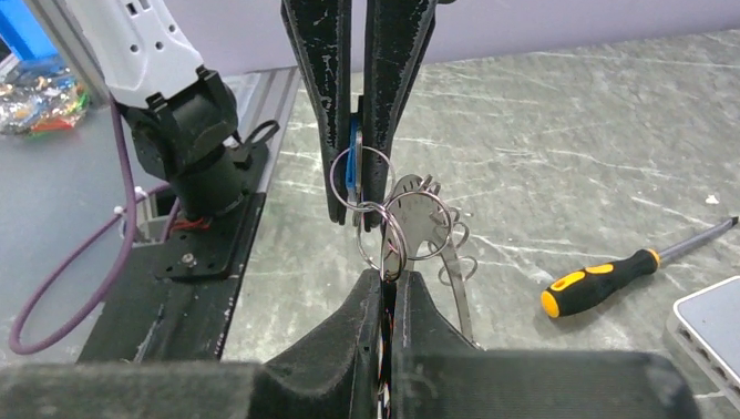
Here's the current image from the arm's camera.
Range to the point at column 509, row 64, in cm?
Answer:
64.6 centimetres.
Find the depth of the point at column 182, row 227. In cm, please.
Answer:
49.7 centimetres.
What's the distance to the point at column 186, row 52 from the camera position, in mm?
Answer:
402 millimetres.
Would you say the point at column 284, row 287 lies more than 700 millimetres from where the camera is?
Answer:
No.
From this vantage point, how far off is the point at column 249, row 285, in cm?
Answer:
44.0 centimetres.
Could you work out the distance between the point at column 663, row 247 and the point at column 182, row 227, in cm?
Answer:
44.9 centimetres.
